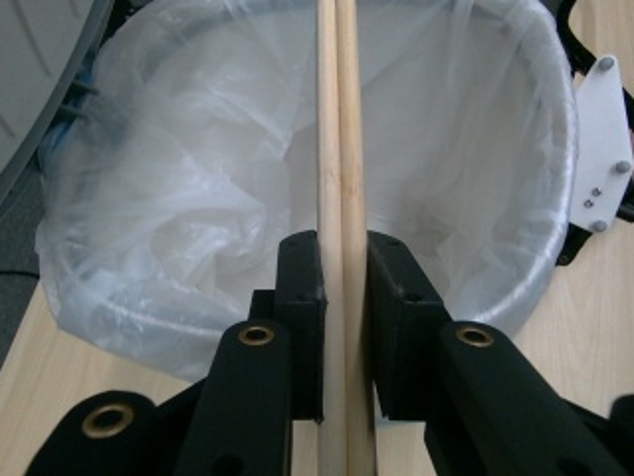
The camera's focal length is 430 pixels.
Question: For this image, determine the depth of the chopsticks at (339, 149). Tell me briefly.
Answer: Along the camera's viewing axis, the chopsticks at (339, 149) is 11.0 cm out.

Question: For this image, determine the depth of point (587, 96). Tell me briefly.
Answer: Along the camera's viewing axis, point (587, 96) is 23.5 cm out.

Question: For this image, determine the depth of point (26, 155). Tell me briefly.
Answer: Along the camera's viewing axis, point (26, 155) is 17.1 cm out.

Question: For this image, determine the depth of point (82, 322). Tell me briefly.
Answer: Along the camera's viewing axis, point (82, 322) is 16.0 cm out.

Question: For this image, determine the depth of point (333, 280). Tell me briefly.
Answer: Along the camera's viewing axis, point (333, 280) is 9.4 cm out.

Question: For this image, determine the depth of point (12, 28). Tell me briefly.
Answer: Along the camera's viewing axis, point (12, 28) is 15.9 cm out.

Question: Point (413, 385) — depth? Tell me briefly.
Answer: Point (413, 385) lies at roughly 7.9 cm from the camera.

